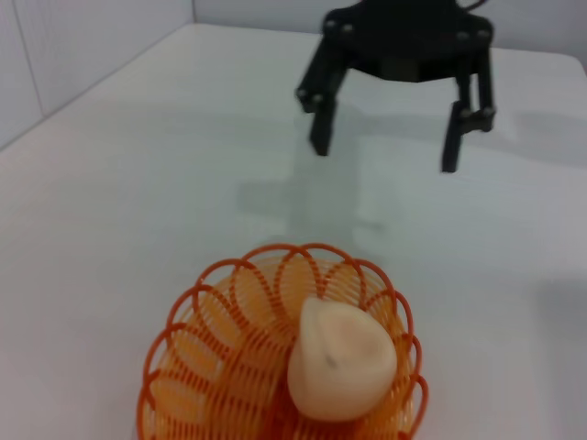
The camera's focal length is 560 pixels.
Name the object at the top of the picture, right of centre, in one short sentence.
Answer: It is a black robot gripper with two fingers.
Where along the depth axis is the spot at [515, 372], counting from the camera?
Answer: 14.1 in
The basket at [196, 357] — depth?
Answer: 13.5 in
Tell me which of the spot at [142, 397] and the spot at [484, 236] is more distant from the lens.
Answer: The spot at [484, 236]
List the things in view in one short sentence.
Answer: An orange woven basket holding a pale rounded object sits on a white surface, with a dark gripper above it.
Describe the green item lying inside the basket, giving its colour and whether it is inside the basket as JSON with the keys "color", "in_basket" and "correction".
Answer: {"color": "pale cream", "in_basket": true, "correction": "The item in the basket is pale cream, not green."}
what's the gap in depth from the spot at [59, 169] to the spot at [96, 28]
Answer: 5.1 in
